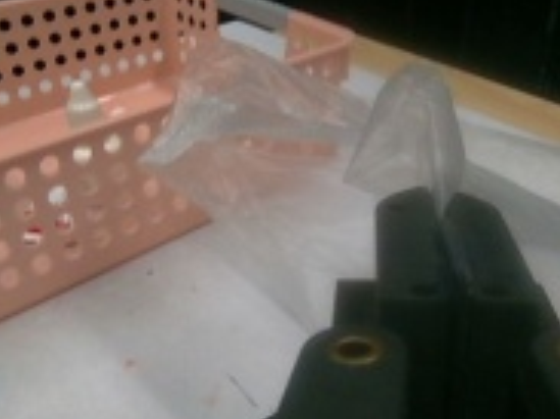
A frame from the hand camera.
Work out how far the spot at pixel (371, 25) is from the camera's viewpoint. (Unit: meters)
About 1.619 m

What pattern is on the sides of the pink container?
Its sides are covered with rows of round holes.

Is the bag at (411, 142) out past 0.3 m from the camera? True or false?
False

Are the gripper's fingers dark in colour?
Yes, they are dark.

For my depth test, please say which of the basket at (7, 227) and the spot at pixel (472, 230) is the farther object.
The basket at (7, 227)

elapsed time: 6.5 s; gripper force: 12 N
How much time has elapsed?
6.5 s

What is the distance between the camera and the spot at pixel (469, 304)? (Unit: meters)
About 0.075 m

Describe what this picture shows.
A dark gripper holds a clear plastic bag over a white surface, next to a pink perforated basket with a small whitish object in it.

